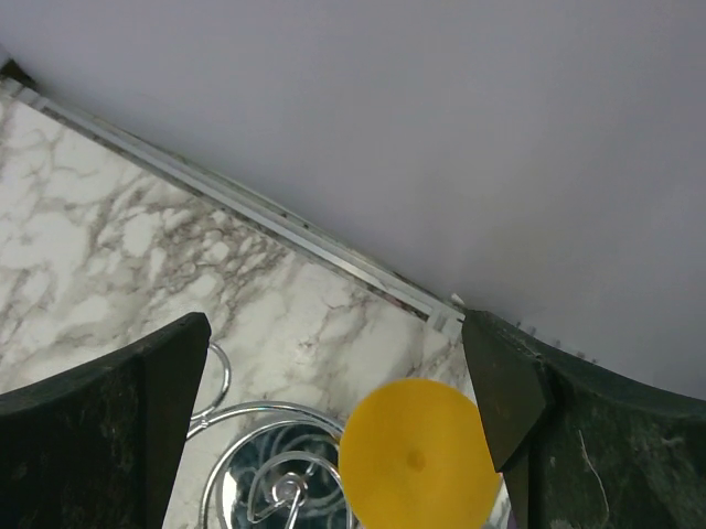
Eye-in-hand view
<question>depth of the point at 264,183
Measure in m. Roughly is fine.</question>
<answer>0.52m</answer>
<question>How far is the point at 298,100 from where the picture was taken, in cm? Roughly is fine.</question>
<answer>34cm</answer>
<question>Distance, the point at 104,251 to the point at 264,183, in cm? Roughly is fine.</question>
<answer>20cm</answer>
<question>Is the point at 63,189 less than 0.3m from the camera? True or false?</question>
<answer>false</answer>
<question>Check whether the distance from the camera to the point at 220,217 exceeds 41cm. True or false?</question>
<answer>true</answer>
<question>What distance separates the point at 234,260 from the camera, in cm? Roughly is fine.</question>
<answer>50cm</answer>
